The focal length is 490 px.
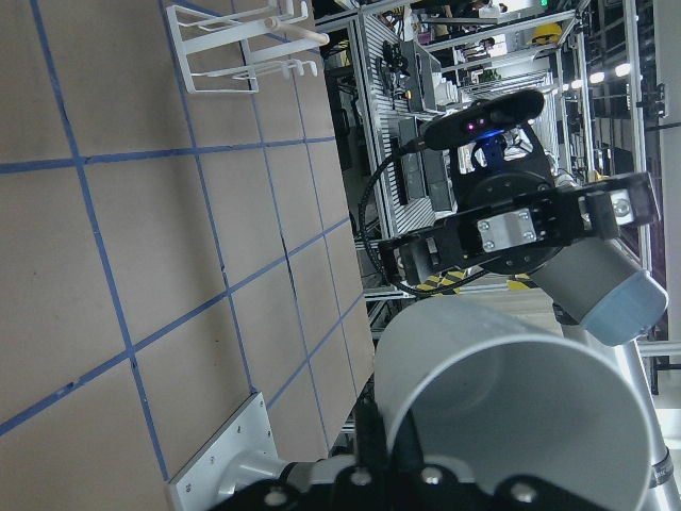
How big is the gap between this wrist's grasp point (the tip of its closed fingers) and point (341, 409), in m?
1.161

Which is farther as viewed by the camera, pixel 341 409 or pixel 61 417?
pixel 341 409

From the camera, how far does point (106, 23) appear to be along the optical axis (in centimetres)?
64.1

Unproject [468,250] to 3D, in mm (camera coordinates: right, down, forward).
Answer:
(77, -4, 304)

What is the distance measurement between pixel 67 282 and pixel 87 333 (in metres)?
0.063

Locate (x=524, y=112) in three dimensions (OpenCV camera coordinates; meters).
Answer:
(0.124, -0.100, 0.340)

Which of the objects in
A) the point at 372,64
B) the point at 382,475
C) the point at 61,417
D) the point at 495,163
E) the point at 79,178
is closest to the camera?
the point at 382,475

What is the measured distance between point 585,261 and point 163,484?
0.584 m

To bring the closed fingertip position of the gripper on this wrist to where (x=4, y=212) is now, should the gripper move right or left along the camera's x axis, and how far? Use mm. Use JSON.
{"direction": "left", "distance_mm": 348}

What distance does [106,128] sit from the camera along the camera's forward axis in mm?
625

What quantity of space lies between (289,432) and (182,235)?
48.5cm

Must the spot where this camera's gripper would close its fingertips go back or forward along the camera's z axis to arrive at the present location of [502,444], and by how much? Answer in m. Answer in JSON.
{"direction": "forward", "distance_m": 0.036}

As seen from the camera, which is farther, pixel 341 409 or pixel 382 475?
pixel 341 409

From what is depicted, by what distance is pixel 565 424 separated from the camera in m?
0.177

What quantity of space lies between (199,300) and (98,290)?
0.194 m

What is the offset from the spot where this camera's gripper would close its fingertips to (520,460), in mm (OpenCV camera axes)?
(54, 19, 25)

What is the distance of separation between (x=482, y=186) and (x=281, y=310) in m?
0.738

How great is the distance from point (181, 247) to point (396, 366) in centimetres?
63.5

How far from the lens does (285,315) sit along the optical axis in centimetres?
103.5

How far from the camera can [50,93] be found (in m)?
0.551

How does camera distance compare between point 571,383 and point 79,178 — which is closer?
point 571,383

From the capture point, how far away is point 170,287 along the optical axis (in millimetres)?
708

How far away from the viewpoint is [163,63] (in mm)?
744

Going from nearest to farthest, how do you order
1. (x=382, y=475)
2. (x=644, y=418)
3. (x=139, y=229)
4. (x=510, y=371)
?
(x=382, y=475) < (x=644, y=418) < (x=510, y=371) < (x=139, y=229)

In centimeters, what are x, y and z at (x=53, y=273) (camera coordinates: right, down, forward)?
(-31.3, 1.7, 53.2)

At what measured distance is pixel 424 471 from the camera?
0.114 metres

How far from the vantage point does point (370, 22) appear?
2.048 m
